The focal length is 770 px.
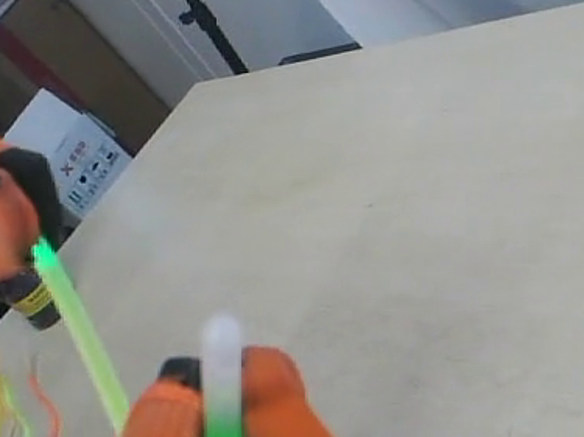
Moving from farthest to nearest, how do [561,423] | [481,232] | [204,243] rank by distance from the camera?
[204,243] → [481,232] → [561,423]

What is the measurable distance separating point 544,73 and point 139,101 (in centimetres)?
195.3

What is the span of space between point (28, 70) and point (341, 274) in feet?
6.202

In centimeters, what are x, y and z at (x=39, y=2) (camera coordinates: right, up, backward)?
(-73.6, 63.4, -218.4)

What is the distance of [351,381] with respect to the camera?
17.98 inches

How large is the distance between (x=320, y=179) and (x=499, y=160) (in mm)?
159

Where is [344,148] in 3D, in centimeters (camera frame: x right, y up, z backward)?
(4.4, 5.9, -64.9)

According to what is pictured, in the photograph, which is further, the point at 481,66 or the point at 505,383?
the point at 481,66

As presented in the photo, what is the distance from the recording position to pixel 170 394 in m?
0.101

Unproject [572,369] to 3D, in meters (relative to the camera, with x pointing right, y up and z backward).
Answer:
(0.132, -0.072, -0.385)

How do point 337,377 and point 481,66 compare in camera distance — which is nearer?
point 337,377

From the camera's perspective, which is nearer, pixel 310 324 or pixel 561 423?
pixel 561 423

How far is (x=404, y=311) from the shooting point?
0.470 meters

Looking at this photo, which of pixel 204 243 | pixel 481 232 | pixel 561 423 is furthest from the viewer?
pixel 204 243

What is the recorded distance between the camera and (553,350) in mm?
397

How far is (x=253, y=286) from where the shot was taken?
1.900ft

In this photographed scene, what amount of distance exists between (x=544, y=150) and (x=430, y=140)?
0.097 metres

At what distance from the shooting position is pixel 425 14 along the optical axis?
0.876 metres

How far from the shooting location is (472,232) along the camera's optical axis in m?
0.490

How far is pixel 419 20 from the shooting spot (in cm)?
87.3

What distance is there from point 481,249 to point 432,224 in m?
0.048

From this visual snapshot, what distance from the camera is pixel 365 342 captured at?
0.470m

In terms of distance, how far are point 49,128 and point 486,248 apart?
1279mm
